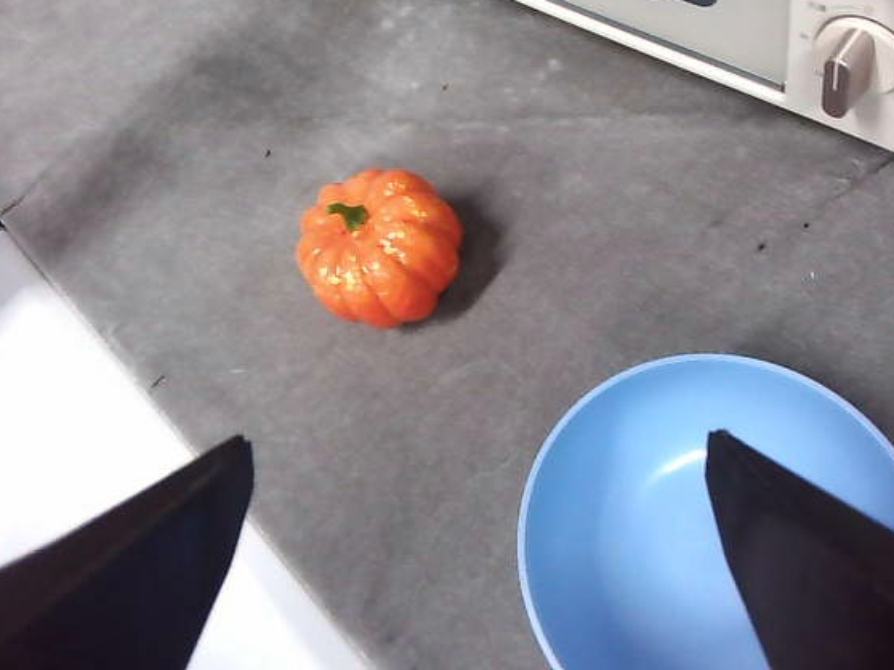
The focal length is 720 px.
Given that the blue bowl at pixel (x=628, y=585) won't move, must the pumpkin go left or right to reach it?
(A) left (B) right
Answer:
(B)
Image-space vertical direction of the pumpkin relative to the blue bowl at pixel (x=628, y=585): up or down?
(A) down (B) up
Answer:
(B)
